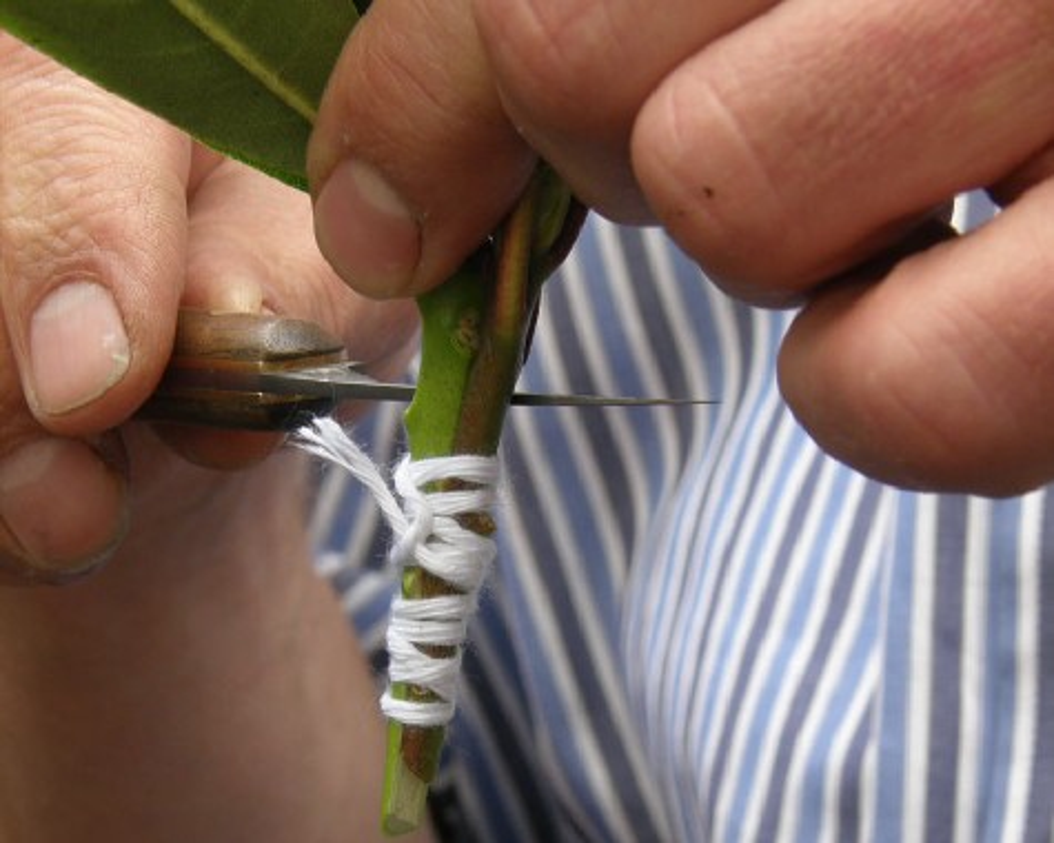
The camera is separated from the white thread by 0.298 m.
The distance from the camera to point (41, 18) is 0.273 m.
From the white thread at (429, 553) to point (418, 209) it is 0.046 m.
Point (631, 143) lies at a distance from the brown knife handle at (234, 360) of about 0.081 m.
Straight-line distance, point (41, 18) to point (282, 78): 0.030 m.
